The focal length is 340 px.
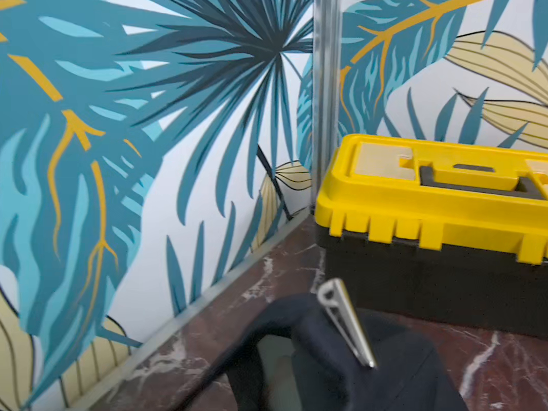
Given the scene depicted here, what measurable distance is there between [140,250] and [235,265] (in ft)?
0.584

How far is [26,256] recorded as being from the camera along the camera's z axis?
337 millimetres

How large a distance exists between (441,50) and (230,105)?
31.8 centimetres

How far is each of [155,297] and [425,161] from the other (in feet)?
1.237

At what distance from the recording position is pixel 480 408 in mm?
330

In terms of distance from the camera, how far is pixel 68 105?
1.099 feet

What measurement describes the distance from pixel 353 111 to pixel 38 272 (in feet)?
1.655

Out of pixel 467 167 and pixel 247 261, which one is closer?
pixel 467 167

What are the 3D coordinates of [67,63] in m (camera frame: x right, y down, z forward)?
(-0.171, -0.111, 0.326)

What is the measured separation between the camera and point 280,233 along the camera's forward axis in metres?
0.630

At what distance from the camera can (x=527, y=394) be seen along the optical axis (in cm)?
33.7

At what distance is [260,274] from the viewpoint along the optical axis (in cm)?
52.5

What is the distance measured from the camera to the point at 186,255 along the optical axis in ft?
1.596

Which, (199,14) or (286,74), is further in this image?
(286,74)

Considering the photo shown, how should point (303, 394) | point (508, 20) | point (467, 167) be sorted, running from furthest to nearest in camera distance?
point (508, 20) → point (467, 167) → point (303, 394)

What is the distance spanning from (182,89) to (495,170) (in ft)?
1.244

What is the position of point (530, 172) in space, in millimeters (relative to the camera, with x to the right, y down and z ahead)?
(307, -37, 375)

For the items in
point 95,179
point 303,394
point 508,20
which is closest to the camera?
point 303,394

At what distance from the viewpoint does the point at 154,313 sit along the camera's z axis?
46.6 cm

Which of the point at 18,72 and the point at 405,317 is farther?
the point at 405,317

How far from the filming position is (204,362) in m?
0.406

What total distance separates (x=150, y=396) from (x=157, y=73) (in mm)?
319

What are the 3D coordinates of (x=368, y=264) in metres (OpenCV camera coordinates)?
(0.115, 0.067, 0.401)
